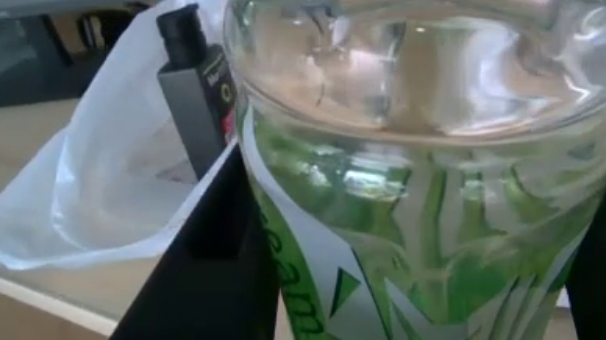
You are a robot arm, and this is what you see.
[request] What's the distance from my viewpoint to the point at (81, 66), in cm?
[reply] Depth: 88.0 centimetres.
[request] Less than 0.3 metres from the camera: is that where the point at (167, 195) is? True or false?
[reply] False
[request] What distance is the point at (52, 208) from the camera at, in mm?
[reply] Roughly 399 millimetres.
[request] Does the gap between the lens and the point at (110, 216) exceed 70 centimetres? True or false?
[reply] False
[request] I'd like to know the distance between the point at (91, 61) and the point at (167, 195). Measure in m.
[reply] approx 0.548 metres
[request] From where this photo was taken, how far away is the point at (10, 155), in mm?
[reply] The point at (10, 155) sits about 676 millimetres away.
